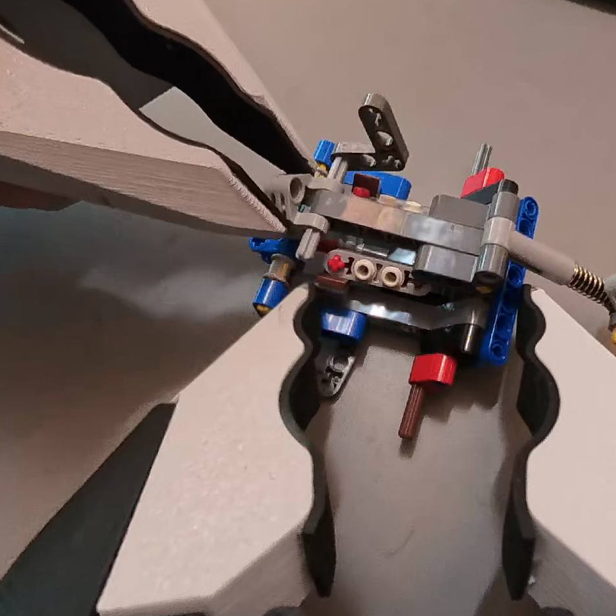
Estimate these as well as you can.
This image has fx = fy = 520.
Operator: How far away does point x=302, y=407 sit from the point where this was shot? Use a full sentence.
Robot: Along the camera's viewing axis, point x=302, y=407 is 10.5 cm out.
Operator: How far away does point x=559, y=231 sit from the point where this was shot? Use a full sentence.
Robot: Along the camera's viewing axis, point x=559, y=231 is 17.0 cm out.
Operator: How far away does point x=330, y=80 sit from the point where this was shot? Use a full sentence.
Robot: Along the camera's viewing axis, point x=330, y=80 is 21.3 cm out.
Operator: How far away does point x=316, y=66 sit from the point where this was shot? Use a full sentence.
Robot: Along the camera's viewing axis, point x=316, y=66 is 21.7 cm out.
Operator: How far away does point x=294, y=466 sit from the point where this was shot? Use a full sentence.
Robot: Along the camera's viewing axis, point x=294, y=466 is 8.0 cm out.
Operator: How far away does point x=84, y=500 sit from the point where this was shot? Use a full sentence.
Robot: Along the camera's viewing axis, point x=84, y=500 is 8.0 cm out.
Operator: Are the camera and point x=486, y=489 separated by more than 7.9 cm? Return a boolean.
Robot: true
